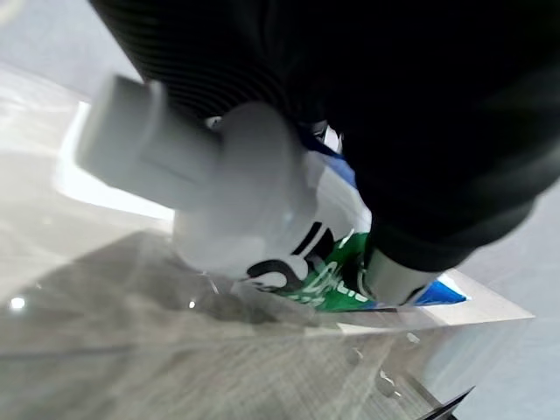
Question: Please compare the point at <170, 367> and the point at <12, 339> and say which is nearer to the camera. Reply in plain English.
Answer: That would be the point at <12, 339>.

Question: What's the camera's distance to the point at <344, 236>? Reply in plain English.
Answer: Its depth is about 12.1 cm.

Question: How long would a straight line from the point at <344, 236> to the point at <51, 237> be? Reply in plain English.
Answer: approx 13.2 cm

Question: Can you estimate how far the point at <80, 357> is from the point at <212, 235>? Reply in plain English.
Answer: Estimated: 5.9 cm.

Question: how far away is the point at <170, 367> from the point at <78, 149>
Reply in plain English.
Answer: They're about 8.9 cm apart.

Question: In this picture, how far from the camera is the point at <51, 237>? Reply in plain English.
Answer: The point at <51, 237> sits about 12.4 cm away.

